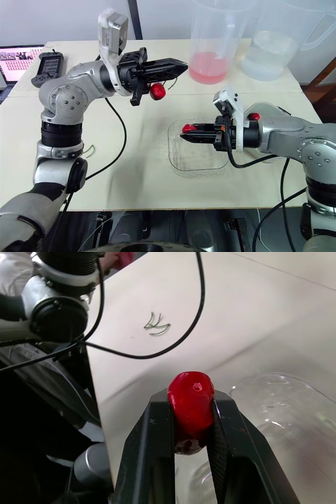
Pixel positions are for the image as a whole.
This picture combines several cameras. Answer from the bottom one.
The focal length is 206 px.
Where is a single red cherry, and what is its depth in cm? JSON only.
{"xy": [191, 400], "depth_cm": 7.4}
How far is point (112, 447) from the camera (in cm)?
28.4
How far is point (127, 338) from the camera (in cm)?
41.9
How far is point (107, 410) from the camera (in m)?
0.328
